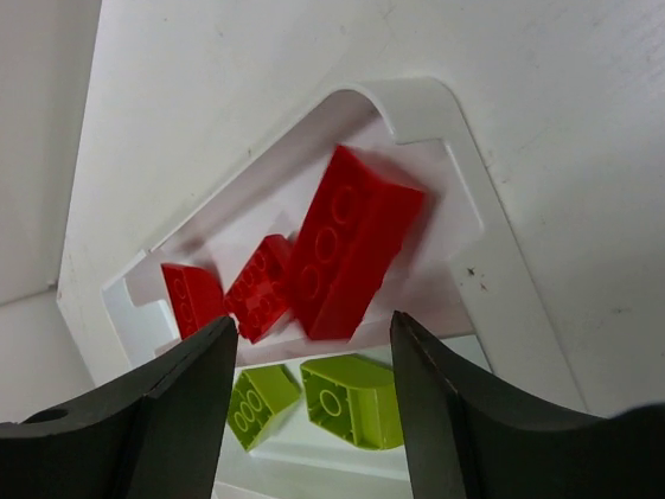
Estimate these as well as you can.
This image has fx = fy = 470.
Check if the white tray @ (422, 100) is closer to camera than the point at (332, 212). yes
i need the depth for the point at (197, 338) approx. 0.119 meters
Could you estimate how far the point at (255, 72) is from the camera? approx. 0.215 meters
